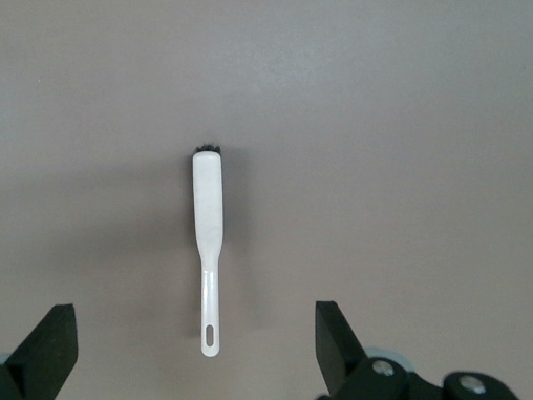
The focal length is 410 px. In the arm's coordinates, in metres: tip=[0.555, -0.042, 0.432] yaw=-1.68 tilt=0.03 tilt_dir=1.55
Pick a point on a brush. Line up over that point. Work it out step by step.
Brush: at (207, 167)
Going straight down, the gripper lands at: (220, 171)
Offset right in the picture ~ -0.017 m
Offset up in the picture ~ 0.006 m
Picture right, in the arm's axes = (cos(yaw), sin(yaw)) = (cos(-1.68), sin(-1.68)) = (-0.109, -0.994)
Picture up, in the arm's axes = (-sin(yaw), cos(yaw)) = (0.994, -0.109)
Move = offset right * picture right + offset up * picture up = -0.017 * (-0.109, -0.994) + 0.006 * (0.994, -0.109) = (0.008, 0.016) m
Goal = tip + move = (0.555, -0.042) + (0.008, 0.016) = (0.563, -0.026) m
Length of the move = sqrt(0.008**2 + 0.016**2) = 0.018 m
Lined up before moving (within 0.02 m)? 0.018 < 0.02, so yes
